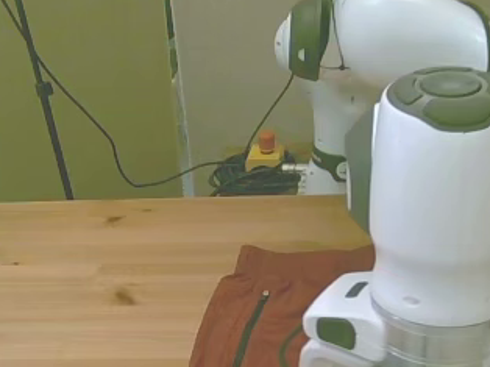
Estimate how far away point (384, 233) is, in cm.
35.8
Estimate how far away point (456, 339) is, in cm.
36.0
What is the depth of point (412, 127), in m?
0.326
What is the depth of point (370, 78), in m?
0.604
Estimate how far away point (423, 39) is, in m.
0.554
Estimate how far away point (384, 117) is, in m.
0.348
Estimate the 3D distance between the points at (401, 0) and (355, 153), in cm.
23.2
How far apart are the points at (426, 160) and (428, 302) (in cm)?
8.5
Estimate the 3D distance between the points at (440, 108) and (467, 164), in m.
0.032
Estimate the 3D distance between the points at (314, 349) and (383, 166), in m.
0.157
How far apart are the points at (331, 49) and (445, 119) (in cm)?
45.7
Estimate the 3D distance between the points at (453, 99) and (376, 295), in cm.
12.8
